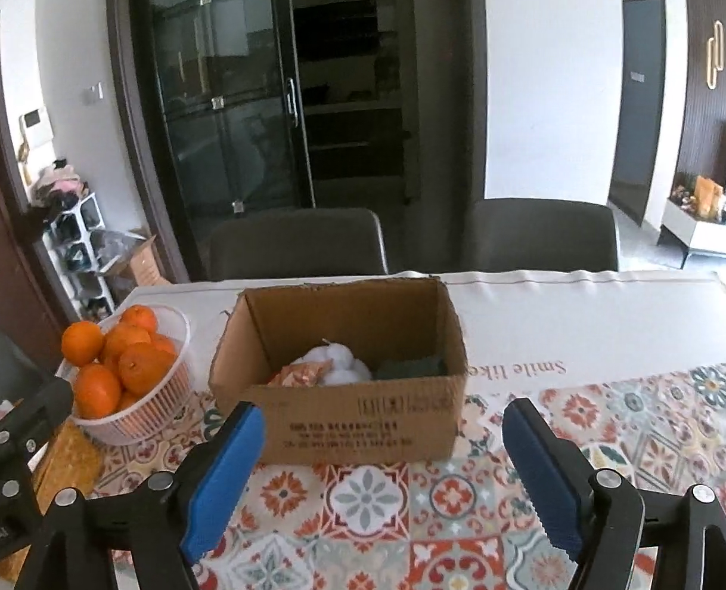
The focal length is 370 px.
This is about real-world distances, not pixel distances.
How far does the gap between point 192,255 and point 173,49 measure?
1.061m

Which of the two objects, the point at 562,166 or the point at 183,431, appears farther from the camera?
the point at 562,166

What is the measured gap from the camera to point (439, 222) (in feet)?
5.731

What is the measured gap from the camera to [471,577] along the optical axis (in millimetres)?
260

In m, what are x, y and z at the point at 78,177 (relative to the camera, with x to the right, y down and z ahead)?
(-1.454, -0.604, 1.382)

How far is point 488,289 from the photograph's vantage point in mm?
639

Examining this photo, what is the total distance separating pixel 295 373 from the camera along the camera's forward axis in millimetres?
362

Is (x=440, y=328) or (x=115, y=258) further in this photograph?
(x=115, y=258)

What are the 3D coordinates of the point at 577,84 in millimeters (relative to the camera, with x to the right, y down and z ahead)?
(827, -839, 1087)

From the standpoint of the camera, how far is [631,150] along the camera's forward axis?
8.661 ft

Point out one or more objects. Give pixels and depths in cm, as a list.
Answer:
- cardboard box [352, 420]: 32.2 cm

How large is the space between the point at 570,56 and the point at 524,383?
1320mm

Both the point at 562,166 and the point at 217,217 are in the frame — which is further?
the point at 217,217

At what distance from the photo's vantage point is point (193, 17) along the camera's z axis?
111.3 centimetres

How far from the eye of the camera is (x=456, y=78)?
133.2 cm

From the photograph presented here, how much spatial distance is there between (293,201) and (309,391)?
1.432 m

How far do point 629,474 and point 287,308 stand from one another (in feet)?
1.507

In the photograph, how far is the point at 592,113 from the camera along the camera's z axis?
1.143 meters
